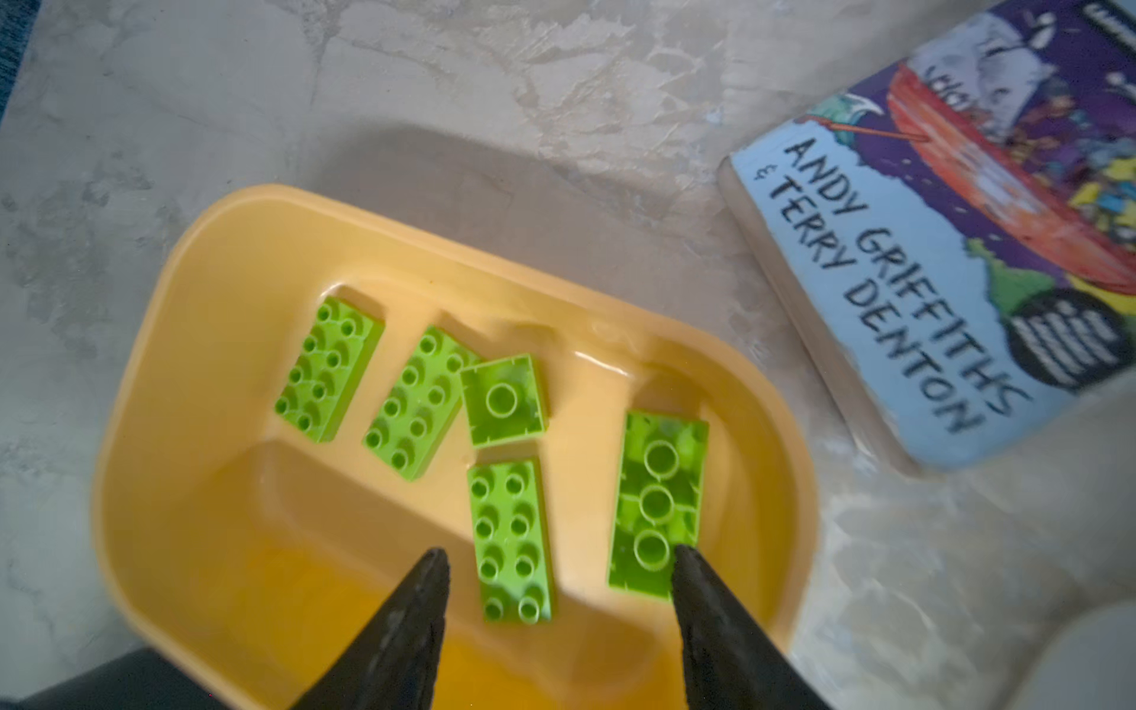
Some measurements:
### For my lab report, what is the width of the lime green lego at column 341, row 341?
34mm

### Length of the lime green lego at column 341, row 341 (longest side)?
63mm

